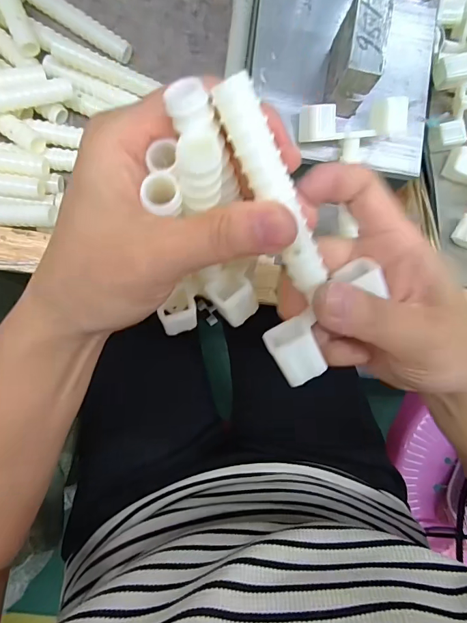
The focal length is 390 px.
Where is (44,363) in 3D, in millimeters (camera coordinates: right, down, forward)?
(-87, 24, 178)

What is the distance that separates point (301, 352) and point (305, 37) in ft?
0.74

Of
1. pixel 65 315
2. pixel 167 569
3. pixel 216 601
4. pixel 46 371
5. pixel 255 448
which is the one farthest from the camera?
pixel 255 448

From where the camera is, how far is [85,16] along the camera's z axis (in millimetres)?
290

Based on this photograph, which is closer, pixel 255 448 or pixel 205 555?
pixel 205 555

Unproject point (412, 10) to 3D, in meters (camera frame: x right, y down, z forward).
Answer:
(0.123, -0.207, 0.273)

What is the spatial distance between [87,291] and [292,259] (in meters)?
0.08

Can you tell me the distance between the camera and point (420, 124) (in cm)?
26.9

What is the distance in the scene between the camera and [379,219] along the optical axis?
0.17 m

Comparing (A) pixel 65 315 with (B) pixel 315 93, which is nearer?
(A) pixel 65 315

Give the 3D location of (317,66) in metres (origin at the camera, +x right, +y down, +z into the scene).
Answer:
(0.055, -0.161, 0.261)

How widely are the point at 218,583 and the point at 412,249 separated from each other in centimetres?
21.2

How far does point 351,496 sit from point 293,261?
29.1 cm

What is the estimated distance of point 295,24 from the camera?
262 millimetres

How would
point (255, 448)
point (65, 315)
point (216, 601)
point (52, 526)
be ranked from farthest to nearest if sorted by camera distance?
point (255, 448)
point (52, 526)
point (216, 601)
point (65, 315)

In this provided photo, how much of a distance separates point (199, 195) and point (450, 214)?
0.27m

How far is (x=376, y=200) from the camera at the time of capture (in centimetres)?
17.3

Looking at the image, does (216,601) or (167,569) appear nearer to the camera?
(216,601)

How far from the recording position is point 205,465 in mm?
385

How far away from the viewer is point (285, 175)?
0.14 meters

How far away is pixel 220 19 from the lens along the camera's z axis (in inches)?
11.97

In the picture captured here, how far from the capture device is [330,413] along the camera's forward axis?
44.0 centimetres

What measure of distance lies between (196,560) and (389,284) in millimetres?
212
